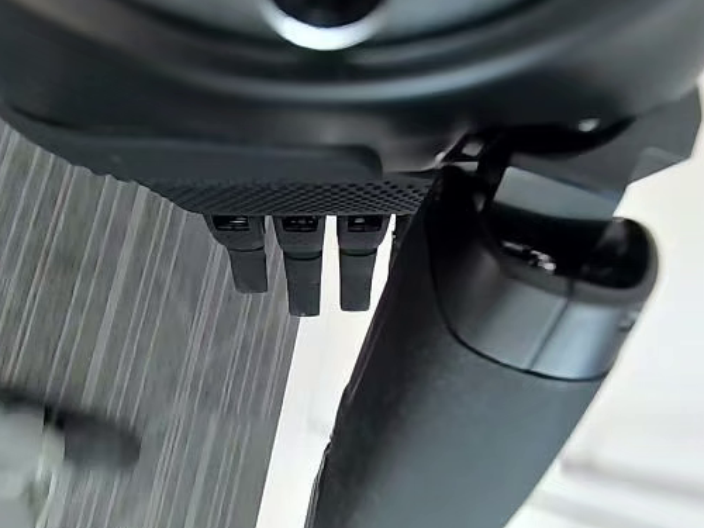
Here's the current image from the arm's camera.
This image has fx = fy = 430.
- How far back from the lens is the point at (496, 428)? [centimetres] Reply in plain English.
- Roughly 6.6 centimetres from the viewpoint.
- The point at (523, 442) — depth? [centimetres] Reply in plain English.
- 6.7 centimetres from the camera.
- Need depth of the point at (516, 256) from the camera. [centimetres] Reply in plain English.
- 5.8 centimetres from the camera.
